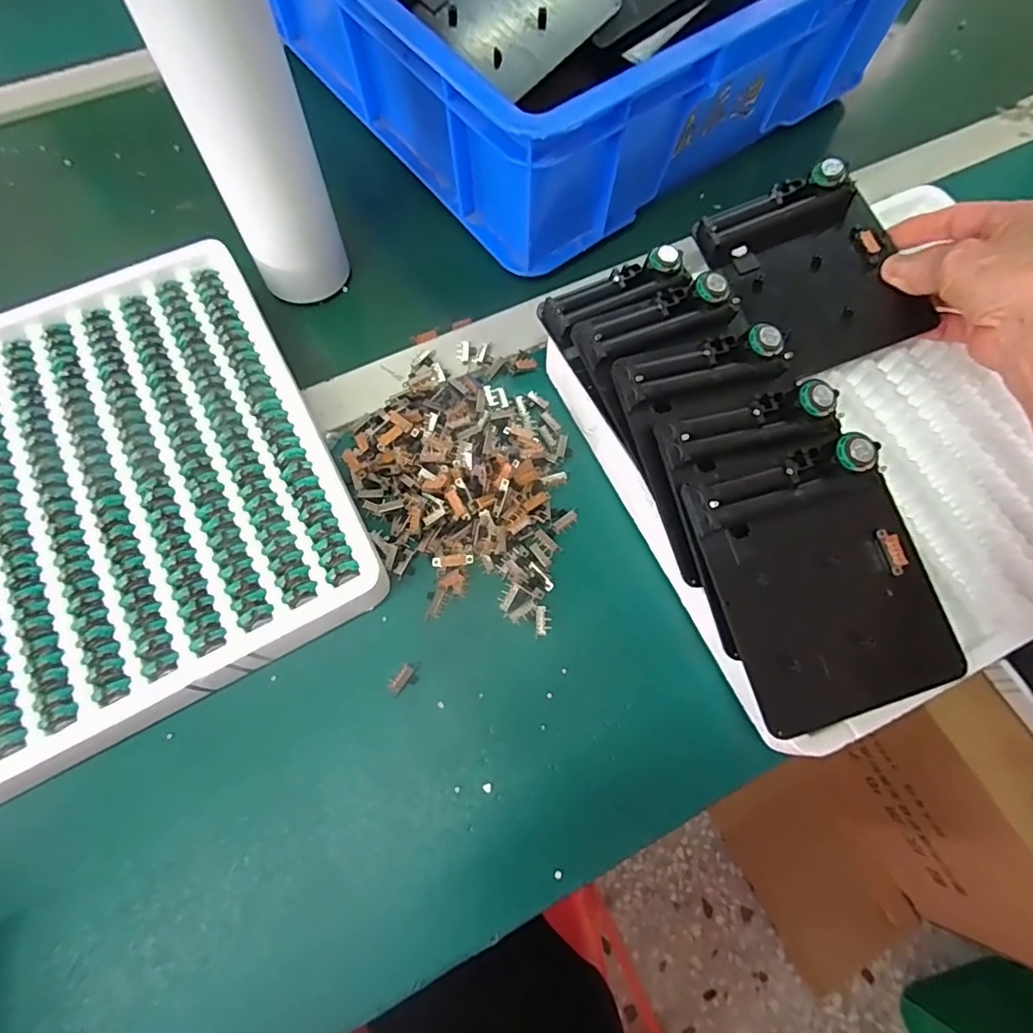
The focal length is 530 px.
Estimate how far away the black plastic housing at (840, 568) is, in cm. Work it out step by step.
Opposite edges: (772, 463), (863, 714)
Actual size ≈ 13.4 cm
Apparent size = √((863 - 772)² + (714 - 463)²) = 267 px
Distance from the camera = focal length · actual size / apparent size = 530 · 13.4 / 267 = 26.6 cm
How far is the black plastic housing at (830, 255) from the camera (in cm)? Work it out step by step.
Opposite edges: (777, 183), (882, 349)
Actual size ≈ 12.8 cm
Apparent size = √((882 - 777)² + (349 - 183)²) = 196 px
Distance from the camera = focal length · actual size / apparent size = 530 · 12.8 / 196 = 34.6 cm
